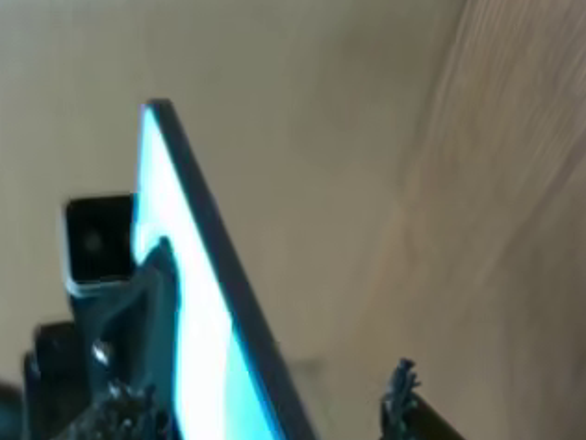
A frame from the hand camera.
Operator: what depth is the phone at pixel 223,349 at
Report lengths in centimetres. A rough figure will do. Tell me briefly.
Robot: From the lens, the phone at pixel 223,349 is about 13 centimetres away.
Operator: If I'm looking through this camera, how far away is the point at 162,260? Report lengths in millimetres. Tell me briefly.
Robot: The distance from the camera to the point at 162,260 is 171 millimetres.
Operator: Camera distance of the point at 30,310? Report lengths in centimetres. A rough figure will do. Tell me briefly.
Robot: The distance from the camera to the point at 30,310 is 72 centimetres.
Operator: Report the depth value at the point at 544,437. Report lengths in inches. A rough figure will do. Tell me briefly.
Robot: In camera coordinates, the point at 544,437 has a depth of 17 inches.
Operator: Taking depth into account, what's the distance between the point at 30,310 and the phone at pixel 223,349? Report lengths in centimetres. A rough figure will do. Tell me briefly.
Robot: As the crow flies, the point at 30,310 to the phone at pixel 223,349 is 66 centimetres.
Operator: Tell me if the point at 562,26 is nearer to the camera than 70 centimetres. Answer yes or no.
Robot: Yes
